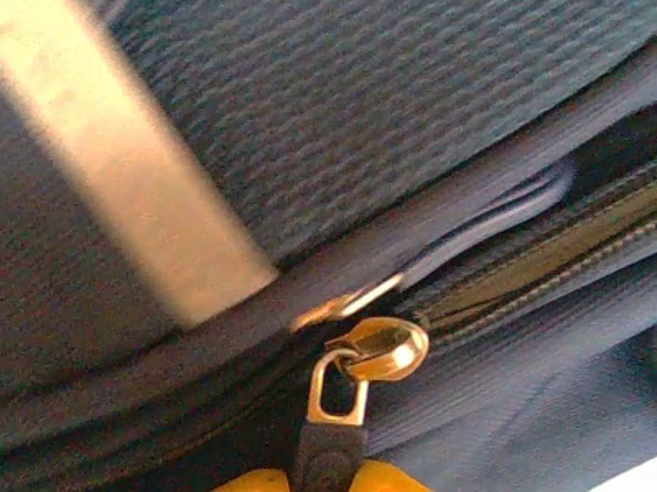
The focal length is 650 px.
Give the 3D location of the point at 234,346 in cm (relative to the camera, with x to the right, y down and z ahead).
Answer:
(-1.3, 1.4, 8.8)

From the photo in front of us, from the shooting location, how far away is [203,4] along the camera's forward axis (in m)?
0.078

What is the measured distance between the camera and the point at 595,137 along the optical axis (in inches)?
3.51

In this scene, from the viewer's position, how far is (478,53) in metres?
0.081

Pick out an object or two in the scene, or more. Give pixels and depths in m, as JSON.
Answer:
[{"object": "zipper teeth", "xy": [605, 250], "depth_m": 0.089}]

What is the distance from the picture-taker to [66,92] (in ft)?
0.258

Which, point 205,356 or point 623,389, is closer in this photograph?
point 205,356

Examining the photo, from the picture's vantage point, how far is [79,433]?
0.091 meters

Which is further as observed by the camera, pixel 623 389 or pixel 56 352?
pixel 623 389

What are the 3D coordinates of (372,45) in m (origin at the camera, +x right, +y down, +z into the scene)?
(0.005, -0.024, 0.080)

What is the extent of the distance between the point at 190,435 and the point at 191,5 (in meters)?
0.059

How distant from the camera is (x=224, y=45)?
0.258 feet

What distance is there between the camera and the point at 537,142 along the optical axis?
83mm

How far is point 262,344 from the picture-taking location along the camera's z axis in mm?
90

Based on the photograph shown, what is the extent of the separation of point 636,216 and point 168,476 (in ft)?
0.253

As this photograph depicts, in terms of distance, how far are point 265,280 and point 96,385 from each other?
0.028 meters
